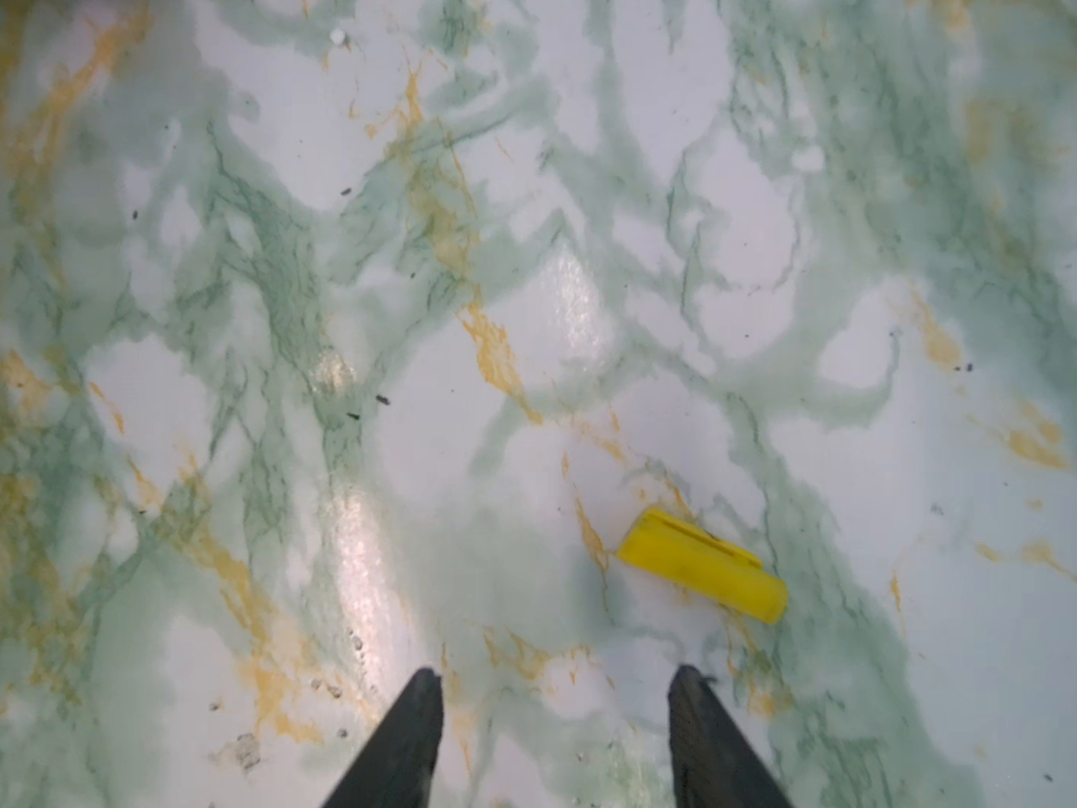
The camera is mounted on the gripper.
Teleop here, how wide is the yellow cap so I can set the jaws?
roughly 1.4cm

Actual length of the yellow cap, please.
roughly 4.1cm

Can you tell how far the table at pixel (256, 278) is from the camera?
roughly 15.6cm

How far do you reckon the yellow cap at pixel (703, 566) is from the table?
roughly 15.1cm

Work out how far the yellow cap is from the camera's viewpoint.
roughly 12.8cm

